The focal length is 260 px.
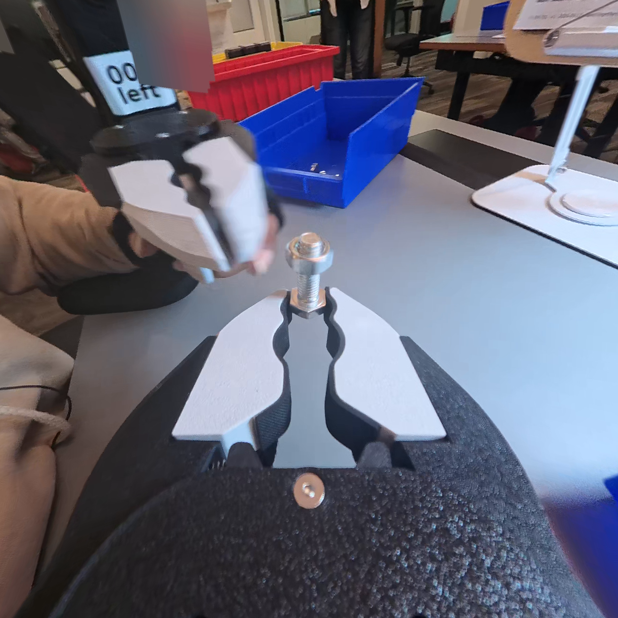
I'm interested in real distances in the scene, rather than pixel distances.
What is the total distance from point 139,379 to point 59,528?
0.11 m

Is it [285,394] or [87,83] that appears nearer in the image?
[285,394]

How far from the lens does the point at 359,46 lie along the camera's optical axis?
8.501ft

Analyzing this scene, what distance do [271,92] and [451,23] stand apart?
5.79m

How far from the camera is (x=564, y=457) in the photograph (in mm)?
168

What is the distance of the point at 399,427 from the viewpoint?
65 millimetres

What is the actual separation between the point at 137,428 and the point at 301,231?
1.139 feet

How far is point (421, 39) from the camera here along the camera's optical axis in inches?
117.09

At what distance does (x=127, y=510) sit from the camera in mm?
50

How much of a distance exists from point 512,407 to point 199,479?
22.5 centimetres

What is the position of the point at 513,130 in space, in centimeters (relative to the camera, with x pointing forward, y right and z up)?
(173.4, 137.0, 119.2)

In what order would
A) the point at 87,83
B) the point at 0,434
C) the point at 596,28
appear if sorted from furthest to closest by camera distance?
the point at 596,28 → the point at 0,434 → the point at 87,83

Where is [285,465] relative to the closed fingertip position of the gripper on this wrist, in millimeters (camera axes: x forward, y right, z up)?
(42, -16, -120)

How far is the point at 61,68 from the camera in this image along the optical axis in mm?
2518

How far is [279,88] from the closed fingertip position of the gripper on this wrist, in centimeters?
81.1

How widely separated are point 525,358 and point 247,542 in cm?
25.4

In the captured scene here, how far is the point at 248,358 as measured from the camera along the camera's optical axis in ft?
0.28

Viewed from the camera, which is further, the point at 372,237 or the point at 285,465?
the point at 372,237

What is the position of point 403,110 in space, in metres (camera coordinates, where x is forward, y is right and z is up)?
(0.433, 0.158, 0.331)

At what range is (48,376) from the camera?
0.24 metres

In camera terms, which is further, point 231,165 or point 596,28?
point 596,28

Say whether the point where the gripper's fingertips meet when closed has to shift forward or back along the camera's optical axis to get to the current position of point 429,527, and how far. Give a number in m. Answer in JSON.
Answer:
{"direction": "back", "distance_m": 0.100}

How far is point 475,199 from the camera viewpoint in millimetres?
365

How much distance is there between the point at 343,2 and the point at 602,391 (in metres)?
3.62

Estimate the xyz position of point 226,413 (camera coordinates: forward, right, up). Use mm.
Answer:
(68, -22, -27)

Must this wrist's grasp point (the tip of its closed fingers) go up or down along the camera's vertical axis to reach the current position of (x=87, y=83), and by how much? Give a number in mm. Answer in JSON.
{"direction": "up", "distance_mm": 121}

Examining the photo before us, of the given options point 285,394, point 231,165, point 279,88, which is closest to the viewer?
point 285,394
